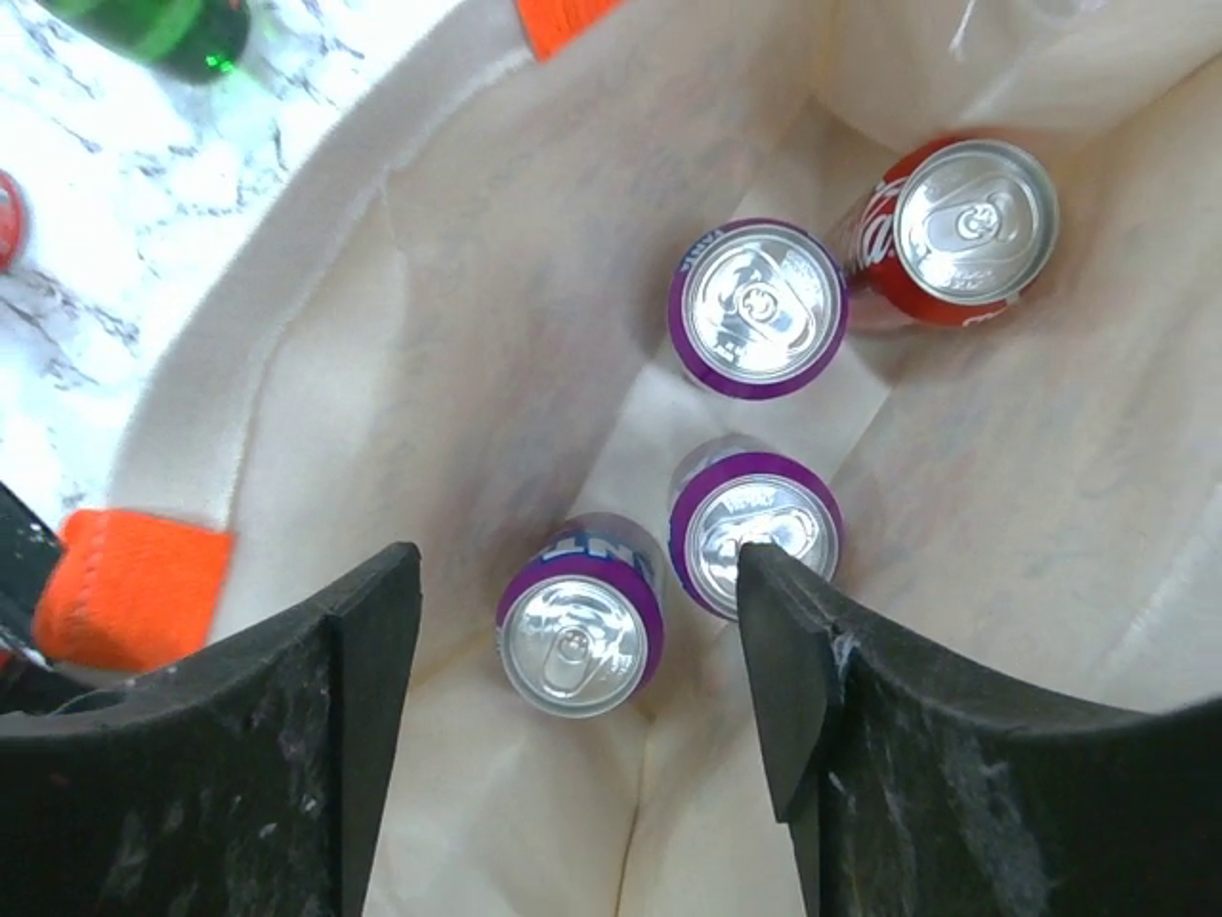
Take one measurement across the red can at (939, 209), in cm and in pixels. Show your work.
True size ≈ 6.3 cm
Endpoints: (921, 147), (972, 323)
Size in the image = sqrt((972 - 921)^2 + (323 - 147)^2) = 183 px
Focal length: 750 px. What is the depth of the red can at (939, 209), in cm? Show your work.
Distance = focal length * true size / size in the image = 750 * 6.3 / 183 = 25.8 cm
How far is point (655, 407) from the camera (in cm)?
37.9
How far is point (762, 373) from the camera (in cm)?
26.5
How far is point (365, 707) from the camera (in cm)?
11.1
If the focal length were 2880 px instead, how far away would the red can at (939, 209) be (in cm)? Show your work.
Distance = focal length * true size / size in the image = 2880 * 6.3 / 183 = 99.1 cm
